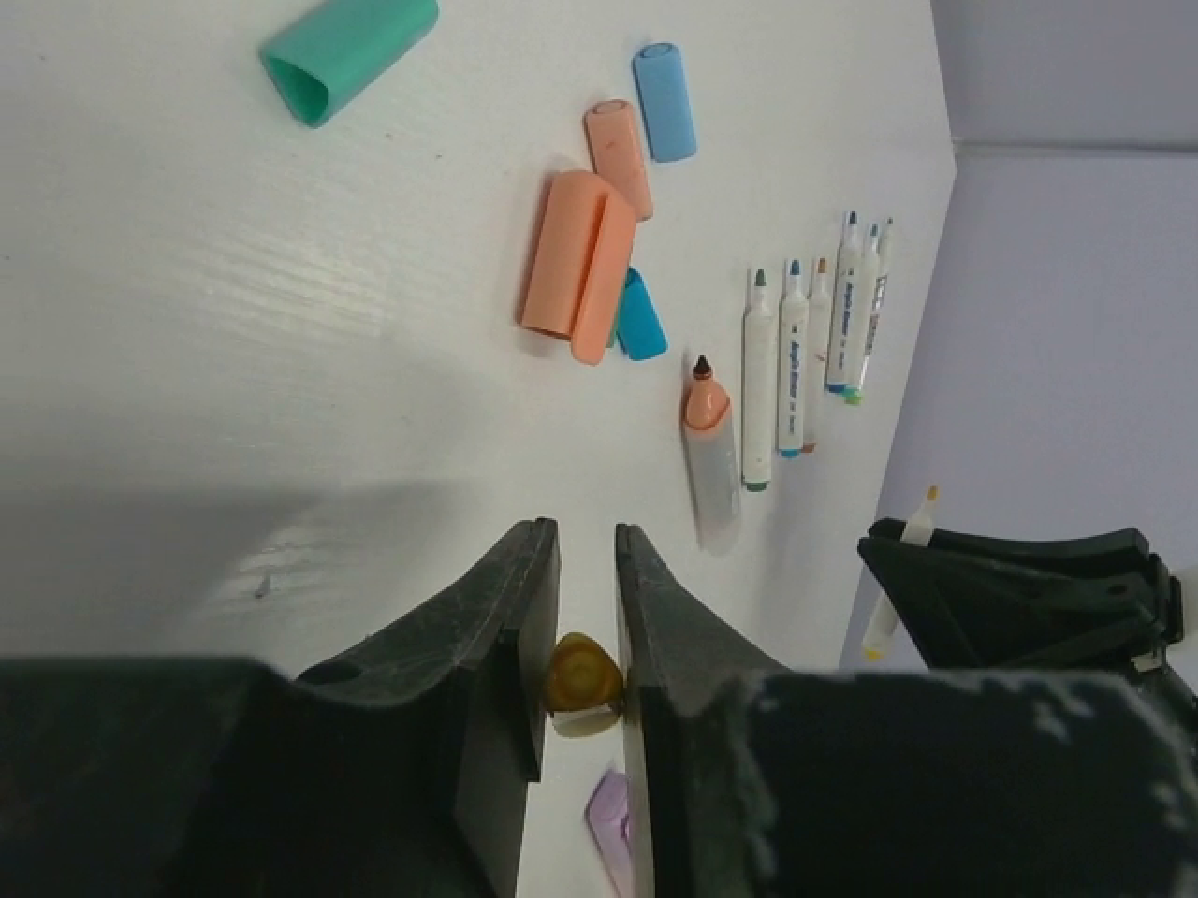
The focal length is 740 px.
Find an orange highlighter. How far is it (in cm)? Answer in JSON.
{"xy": [708, 429], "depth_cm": 27.5}
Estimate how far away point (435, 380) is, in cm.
15.9
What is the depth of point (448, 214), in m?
0.152
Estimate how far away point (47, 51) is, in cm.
8.8
